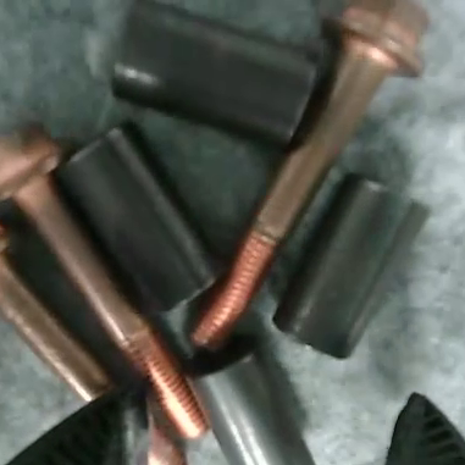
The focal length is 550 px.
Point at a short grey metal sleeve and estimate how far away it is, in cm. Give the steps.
Pixel: (259, 436)
Opposite edges: (217, 441), (289, 410)
Size in pixels = sqrt((289 - 217)^2 + (441 - 410)^2) = 78 px
True size ≈ 1.7 cm
Distance = focal length * true size / size in pixels = 550 * 1.7 / 78 = 12.0 cm
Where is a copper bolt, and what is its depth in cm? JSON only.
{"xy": [381, 31], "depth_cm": 9.4}
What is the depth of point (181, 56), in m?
0.093
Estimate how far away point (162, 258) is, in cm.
10.4
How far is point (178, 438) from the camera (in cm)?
13.0
